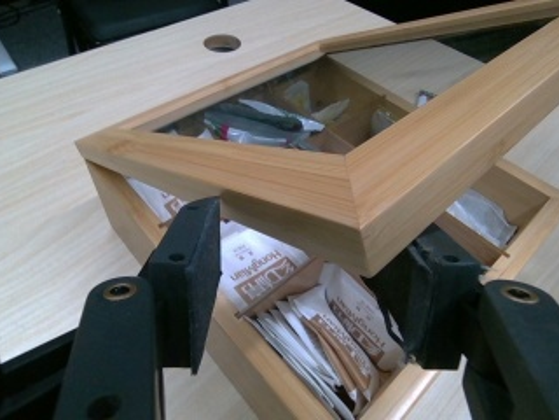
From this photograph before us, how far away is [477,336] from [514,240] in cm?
18.6

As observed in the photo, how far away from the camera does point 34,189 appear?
31.5cm

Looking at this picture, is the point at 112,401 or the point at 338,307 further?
the point at 338,307

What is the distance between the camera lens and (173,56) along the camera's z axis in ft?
1.540

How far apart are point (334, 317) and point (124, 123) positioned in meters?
0.185

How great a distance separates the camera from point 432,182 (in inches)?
3.32

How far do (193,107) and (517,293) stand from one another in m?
0.245

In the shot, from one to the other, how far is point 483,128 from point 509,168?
0.207 meters

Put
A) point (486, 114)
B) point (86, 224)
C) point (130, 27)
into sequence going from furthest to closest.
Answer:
point (130, 27), point (86, 224), point (486, 114)

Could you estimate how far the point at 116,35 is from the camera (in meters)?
0.952

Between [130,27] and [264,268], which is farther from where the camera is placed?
[130,27]

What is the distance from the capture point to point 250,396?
207 millimetres

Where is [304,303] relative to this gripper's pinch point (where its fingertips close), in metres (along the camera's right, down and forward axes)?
(0.008, 0.043, 0.093)

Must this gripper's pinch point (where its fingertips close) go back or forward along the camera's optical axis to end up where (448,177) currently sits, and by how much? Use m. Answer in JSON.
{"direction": "back", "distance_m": 0.026}

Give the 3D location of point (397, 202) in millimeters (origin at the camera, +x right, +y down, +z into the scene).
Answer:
(24, -2, 78)

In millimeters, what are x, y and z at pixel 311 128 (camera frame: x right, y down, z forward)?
(23, -58, 271)

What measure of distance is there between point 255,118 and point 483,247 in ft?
0.554

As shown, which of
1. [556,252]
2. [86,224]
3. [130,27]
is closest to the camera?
[86,224]

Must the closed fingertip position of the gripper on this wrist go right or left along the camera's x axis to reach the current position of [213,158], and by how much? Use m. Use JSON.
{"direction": "left", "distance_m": 0.028}

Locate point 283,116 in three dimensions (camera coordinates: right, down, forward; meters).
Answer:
(0.003, -0.068, 0.275)

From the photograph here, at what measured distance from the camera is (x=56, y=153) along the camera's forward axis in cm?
34.5

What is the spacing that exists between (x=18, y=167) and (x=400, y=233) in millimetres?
362

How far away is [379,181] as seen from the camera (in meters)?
0.084

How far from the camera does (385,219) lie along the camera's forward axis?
0.253 ft

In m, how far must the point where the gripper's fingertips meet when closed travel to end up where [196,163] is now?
0.047

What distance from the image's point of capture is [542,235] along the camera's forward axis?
0.757 ft

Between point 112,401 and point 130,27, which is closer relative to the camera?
point 112,401
